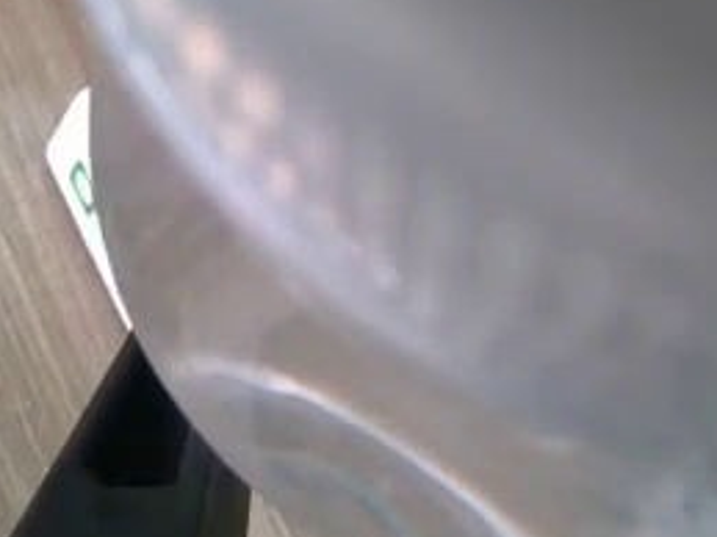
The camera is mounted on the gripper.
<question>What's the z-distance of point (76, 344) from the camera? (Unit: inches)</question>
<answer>12.8 inches.</answer>
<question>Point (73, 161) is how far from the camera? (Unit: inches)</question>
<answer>Estimated at 12.5 inches.</answer>
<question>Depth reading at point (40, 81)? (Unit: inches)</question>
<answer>Around 13.8 inches.</answer>
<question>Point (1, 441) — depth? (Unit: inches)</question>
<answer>Around 12.1 inches.</answer>
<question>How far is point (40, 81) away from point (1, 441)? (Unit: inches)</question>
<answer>5.4 inches</answer>
